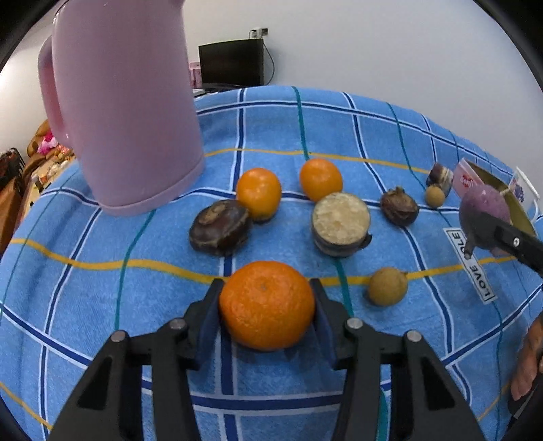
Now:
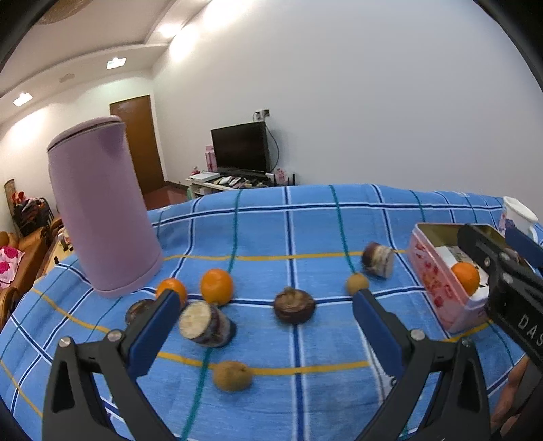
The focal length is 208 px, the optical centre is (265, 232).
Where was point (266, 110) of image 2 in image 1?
[265, 29]
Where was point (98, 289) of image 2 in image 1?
[115, 205]
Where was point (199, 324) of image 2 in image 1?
[357, 223]
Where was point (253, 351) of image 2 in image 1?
[385, 256]
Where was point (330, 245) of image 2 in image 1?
[396, 157]
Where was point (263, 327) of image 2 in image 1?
[380, 229]
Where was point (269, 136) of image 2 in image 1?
[266, 54]
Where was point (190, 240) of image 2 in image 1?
[239, 132]
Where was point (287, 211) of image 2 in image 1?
[355, 115]
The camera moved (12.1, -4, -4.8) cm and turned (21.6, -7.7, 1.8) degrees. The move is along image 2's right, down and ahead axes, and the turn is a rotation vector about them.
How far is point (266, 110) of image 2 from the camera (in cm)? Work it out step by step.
Same point in image 1: (265, 29)
Lens distortion: too large to triangulate
Depth ≈ 157.9 cm
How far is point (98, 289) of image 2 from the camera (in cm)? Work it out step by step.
Same point in image 1: (115, 205)
Lens distortion: too large to triangulate
Depth ≈ 21.9 cm
